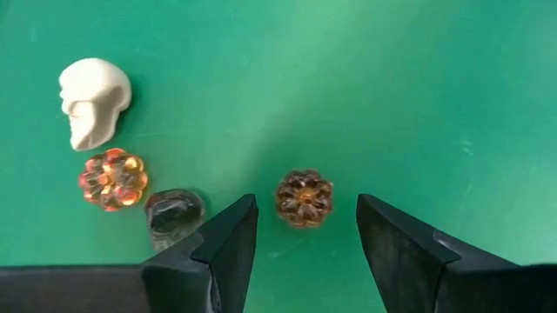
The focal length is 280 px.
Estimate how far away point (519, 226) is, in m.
0.11
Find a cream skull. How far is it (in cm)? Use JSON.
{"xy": [94, 100], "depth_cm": 9.5}
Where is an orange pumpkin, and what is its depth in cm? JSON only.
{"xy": [114, 177], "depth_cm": 10.3}
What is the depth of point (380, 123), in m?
0.11
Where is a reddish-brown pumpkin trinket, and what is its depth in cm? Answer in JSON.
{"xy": [305, 197], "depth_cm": 10.7}
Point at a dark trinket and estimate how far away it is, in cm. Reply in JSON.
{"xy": [175, 213], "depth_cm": 10.3}
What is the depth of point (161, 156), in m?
0.11
